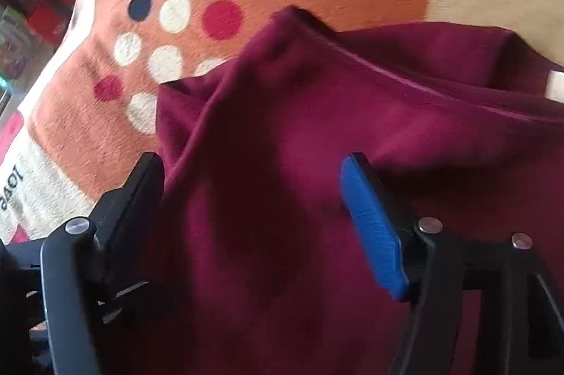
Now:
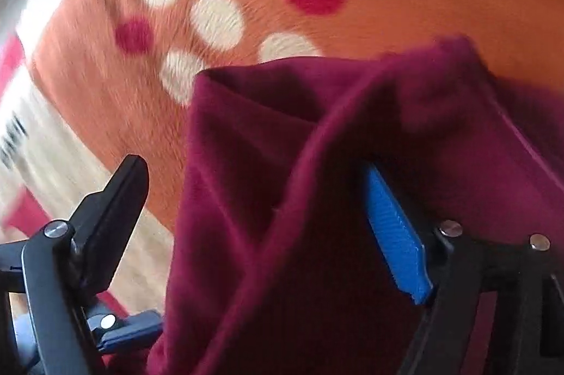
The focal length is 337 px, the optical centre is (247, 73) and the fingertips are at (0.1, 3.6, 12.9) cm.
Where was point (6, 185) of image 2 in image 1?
[1, 225]
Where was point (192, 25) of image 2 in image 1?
[149, 71]
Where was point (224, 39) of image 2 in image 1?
[171, 76]
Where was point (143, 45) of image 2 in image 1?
[115, 93]
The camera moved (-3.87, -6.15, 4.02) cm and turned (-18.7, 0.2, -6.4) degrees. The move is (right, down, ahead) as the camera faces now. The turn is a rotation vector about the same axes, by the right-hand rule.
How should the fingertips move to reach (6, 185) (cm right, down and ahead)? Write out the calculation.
Match in image 1: (1, 225)
Lens distortion: too large to triangulate
Estimated depth ≈ 23.9 cm
Right of the camera ≈ -22.2 cm
Down from the camera ≈ 10.3 cm
Offset = (right, down, depth) - fingertips = (-22.2, 10.3, 23.9) - (0.1, 3.6, 12.9) = (-22.3, 6.7, 11.0) cm
If I closed now, would that point be between the fingertips? no
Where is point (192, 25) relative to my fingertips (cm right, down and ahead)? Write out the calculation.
Match in image 1: (149, 71)
Lens distortion: small
Corrected for the turn = (149, 71) rotated by (18.7, -0.2, 6.4) degrees = (149, -55)
Disparity in y = -55 - 25 = -80 px
Pixels from centre = -55 - 73 = -128 px
Depth = (focal length × move down - pixels from centre × move ahead) / disparity = (337 × (-6.15) - (-128) × 4.02) / (-80) = (-2072.55 - (-514.56)) / (-80) = -1557.99 / (-80) = 19.5 cm
Right of the camera = (x - centre x) × depth / focal length = (192 - 247) × 19.5 / 337 = -3.2 cm
Down from the camera = (y - centre y) × depth / focal length = (25 - 73) × 19.5 / 337 = -2.8 cm
Offset = (right, down, depth) - fingertips = (-3.2, -2.8, 19.5) - (0.1, 3.6, 12.9) = (-3.3, -6.4, 6.6) cm
If I closed now, would that point be between the fingertips? no
